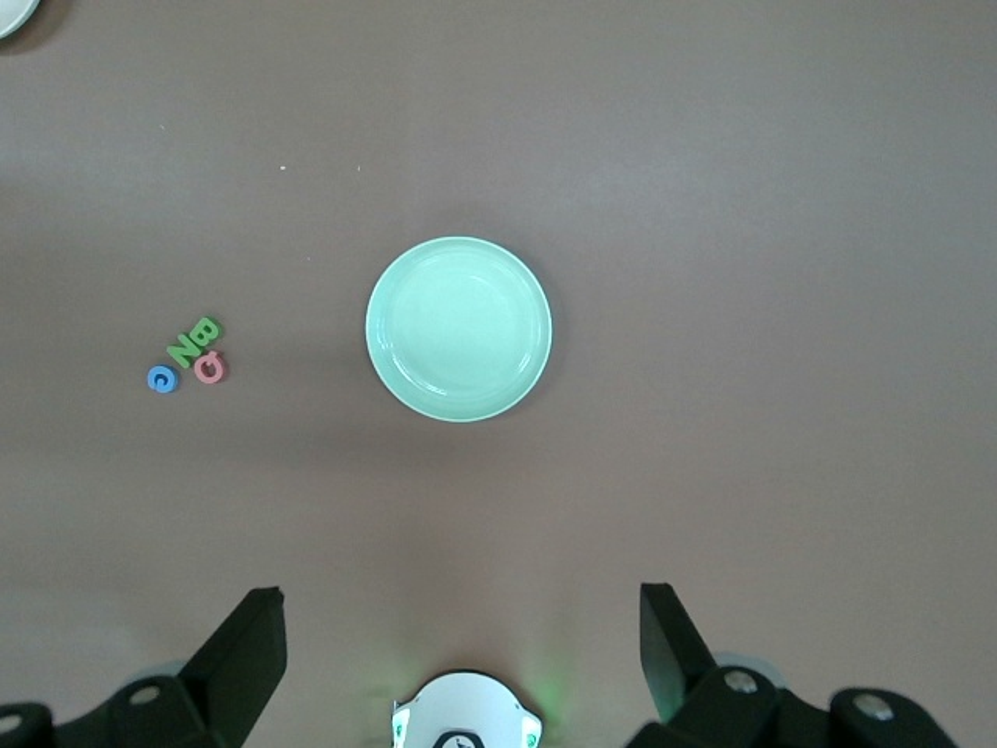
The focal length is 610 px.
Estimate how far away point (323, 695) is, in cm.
76.4
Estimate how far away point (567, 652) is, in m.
0.739
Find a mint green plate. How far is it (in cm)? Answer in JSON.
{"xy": [458, 312], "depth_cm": 65.9}
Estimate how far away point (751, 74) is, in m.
0.603
